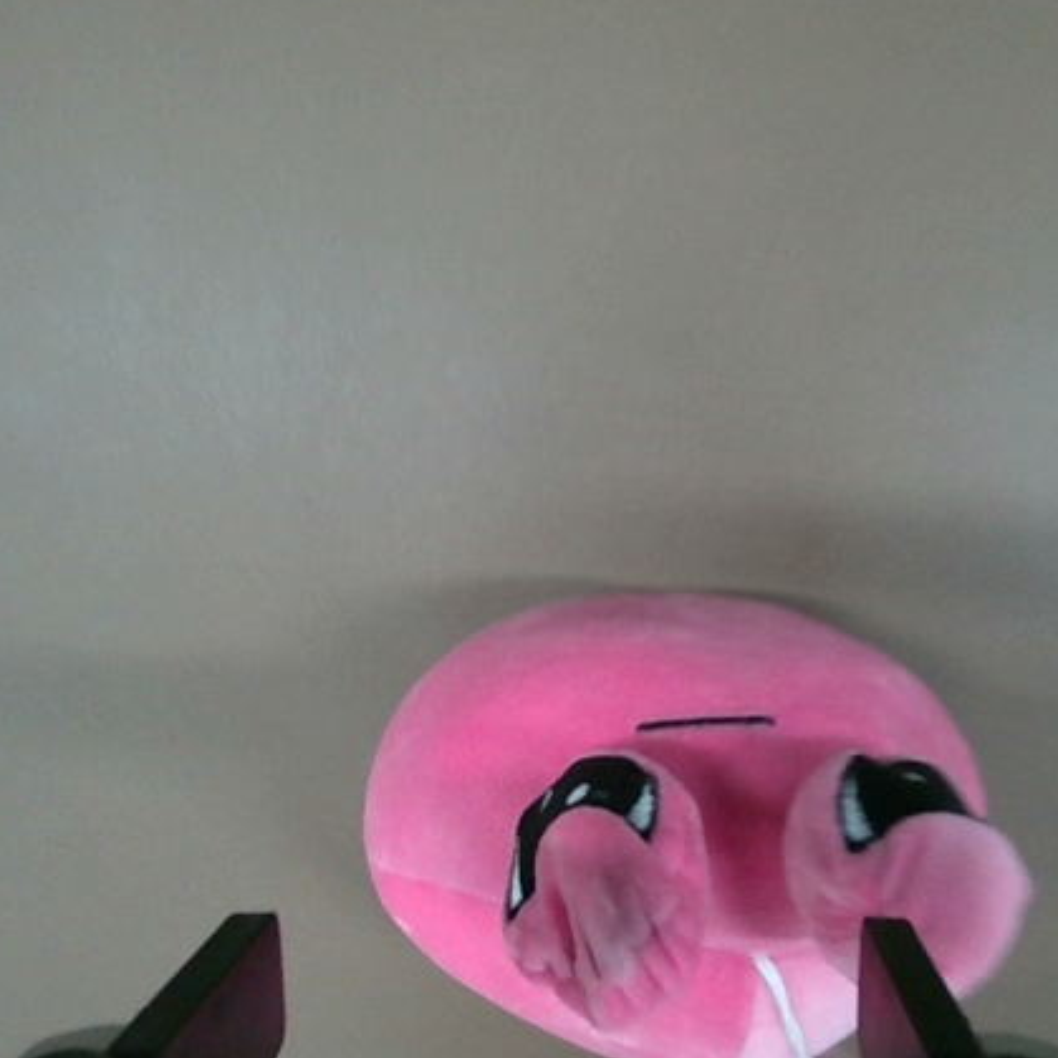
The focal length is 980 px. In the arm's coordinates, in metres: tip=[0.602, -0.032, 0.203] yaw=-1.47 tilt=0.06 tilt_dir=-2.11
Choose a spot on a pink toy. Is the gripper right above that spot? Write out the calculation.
Pink toy: at (650, 801)
Spot straight below the gripper: (572, 911)
Gap right in the image ~ 0.017 m
Gap up in the image ~ 0.016 m
Image right, in the arm's axes = (cos(yaw), sin(yaw)) = (cos(-1.47), sin(-1.47)) = (0.101, -0.995)
Image up, in the arm's axes = (-sin(yaw), cos(yaw)) = (0.995, 0.101)
Move = gap right * image right + gap up * image up = 0.017 * (0.101, -0.995) + 0.016 * (0.995, 0.101) = (0.018, -0.015) m
Goal = tip + move = (0.602, -0.032) + (0.018, -0.015) = (0.620, -0.047) m
Distance to move = sqrt(0.018**2 + (-0.015)**2) = 0.023 m
Lined up (within 0.02 m)? 0.023 >= 0.02, so no
